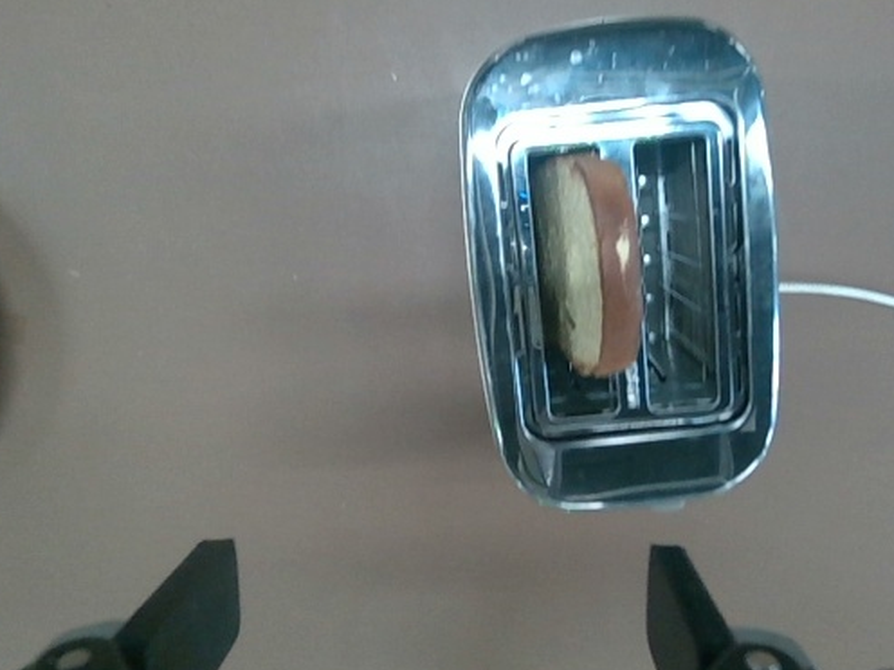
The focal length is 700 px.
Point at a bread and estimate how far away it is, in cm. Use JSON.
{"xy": [583, 200], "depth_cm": 31.1}
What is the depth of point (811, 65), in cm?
50.3
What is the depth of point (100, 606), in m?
0.589
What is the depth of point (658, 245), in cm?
44.2
